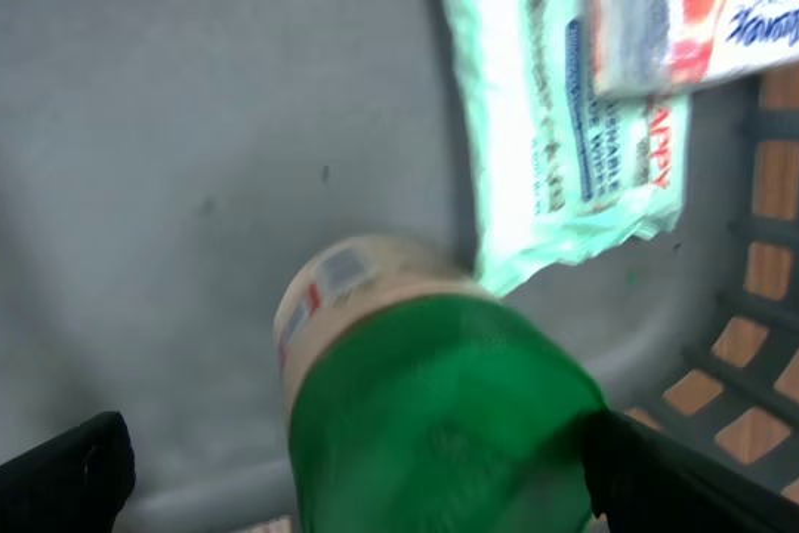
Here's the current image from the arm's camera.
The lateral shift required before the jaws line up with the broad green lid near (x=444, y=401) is 1.5 cm right.
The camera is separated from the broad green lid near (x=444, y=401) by 8.3 cm.
